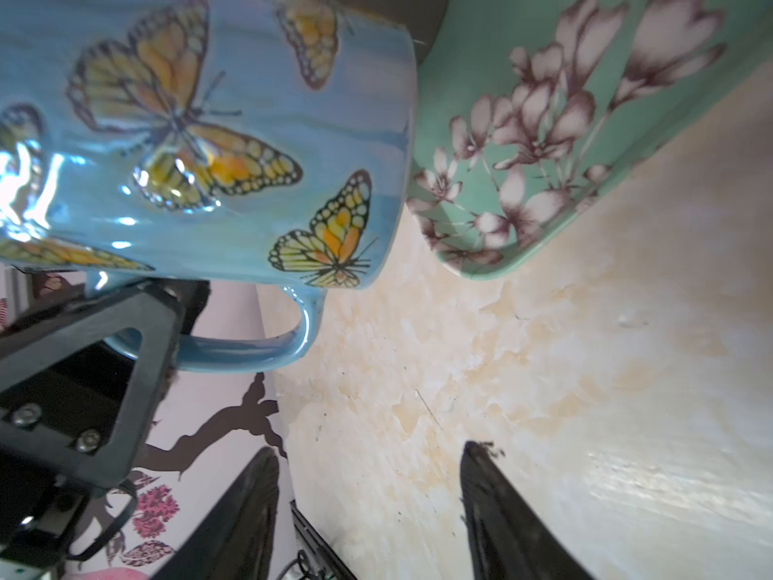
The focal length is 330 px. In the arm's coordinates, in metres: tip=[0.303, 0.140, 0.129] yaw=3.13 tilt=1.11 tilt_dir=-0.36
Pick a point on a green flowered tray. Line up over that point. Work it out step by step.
Green flowered tray: pixel (468, 65)
Spot straight below the gripper: (586, 372)
Error right in the picture ≈ -0.068 m
Error up in the picture ≈ 0.143 m
Picture right, in the arm's axes = (cos(yaw), sin(yaw)) = (cos(3.13), sin(3.13)) = (-1.000, 0.012)
Picture up, in the arm's axes = (-sin(yaw), cos(yaw)) = (-0.012, -1.000)
Move = error right × picture right + error up × picture up = -0.068 × (-1.000, 0.012) + 0.143 × (-0.012, -1.000) = (0.066, -0.144) m
New position = tip + move = (0.303, 0.140) + (0.066, -0.144) = (0.369, -0.004) m
Distance to move = √(0.066² + (-0.144)²) = 0.158 m
Lined up before moving (within 0.02 m)? 0.158 ≥ 0.02, so no
